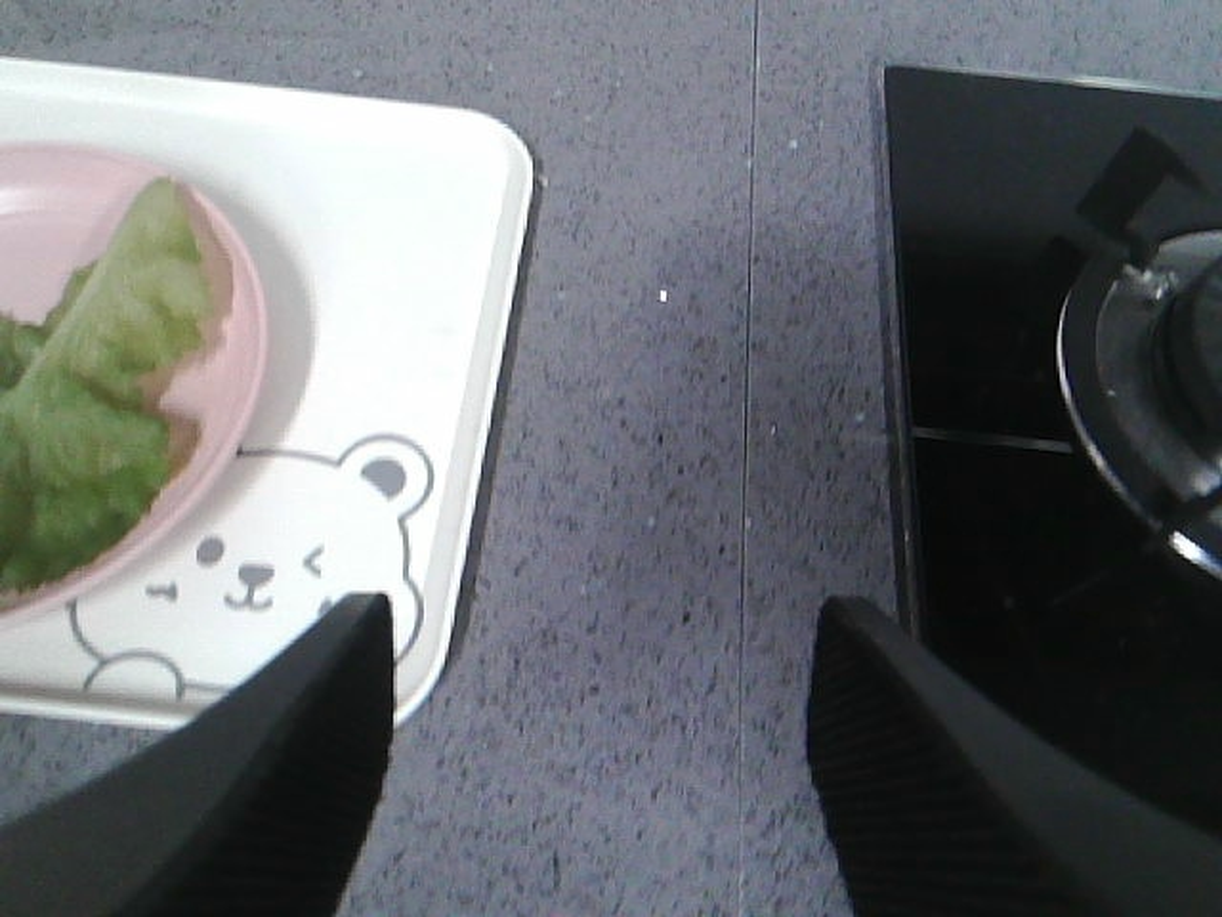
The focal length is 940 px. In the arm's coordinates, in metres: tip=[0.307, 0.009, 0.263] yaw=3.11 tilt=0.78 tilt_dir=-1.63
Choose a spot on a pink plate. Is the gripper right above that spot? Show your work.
Pink plate: pixel (65, 195)
Going straight down, the gripper lands at: (575, 770)
Error right in the picture ~ -0.205 m
Error up in the picture ~ 0.209 m
Picture right, in the arm's axes = (cos(yaw), sin(yaw)) = (cos(3.11), sin(3.11)) = (-1.000, 0.032)
Picture up, in the arm's axes = (-sin(yaw), cos(yaw)) = (-0.032, -1.000)
Move = error right * picture right + error up * picture up = -0.205 * (-1.000, 0.032) + 0.209 * (-0.032, -1.000) = (0.198, -0.216) m
Target = tip + move = (0.307, 0.009) + (0.198, -0.216) = (0.505, -0.207) m
Distance to move = sqrt(0.198**2 + (-0.216)**2) = 0.293 m
Lined up (within 0.02 m)? 0.293 >= 0.02, so no
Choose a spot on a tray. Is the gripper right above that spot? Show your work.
Tray: pixel (379, 211)
Going straight down, the gripper lands at: (575, 770)
Error right in the picture ~ -0.088 m
Error up in the picture ~ 0.220 m
Picture right, in the arm's axes = (cos(yaw), sin(yaw)) = (cos(3.11), sin(3.11)) = (-1.000, 0.032)
Picture up, in the arm's axes = (-sin(yaw), cos(yaw)) = (-0.032, -1.000)
Move = error right * picture right + error up * picture up = -0.088 * (-1.000, 0.032) + 0.220 * (-0.032, -1.000) = (0.081, -0.223) m
Target = tip + move = (0.307, 0.009) + (0.081, -0.223) = (0.388, -0.214) m
Distance to move = sqrt(0.081**2 + (-0.223)**2) = 0.237 m
Lined up (within 0.02 m)? 0.237 >= 0.02, so no
